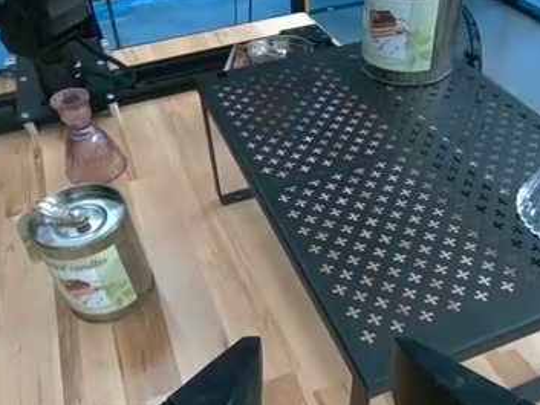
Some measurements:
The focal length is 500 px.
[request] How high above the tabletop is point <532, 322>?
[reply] Roughly 0.133 m.
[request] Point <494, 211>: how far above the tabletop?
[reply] Roughly 0.135 m.
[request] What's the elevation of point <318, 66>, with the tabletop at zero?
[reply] Roughly 0.132 m.
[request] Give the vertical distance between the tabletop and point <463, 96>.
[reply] Roughly 0.134 m.
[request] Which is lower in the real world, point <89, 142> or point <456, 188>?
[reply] Point <89, 142>.
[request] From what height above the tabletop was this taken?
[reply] Roughly 0.333 m.
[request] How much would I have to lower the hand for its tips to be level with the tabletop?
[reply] Roughly 0.239 m.
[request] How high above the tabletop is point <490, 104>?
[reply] Roughly 0.134 m.
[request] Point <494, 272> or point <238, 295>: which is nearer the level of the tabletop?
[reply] Point <238, 295>.
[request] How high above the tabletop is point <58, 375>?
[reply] Roughly 0.000 m.
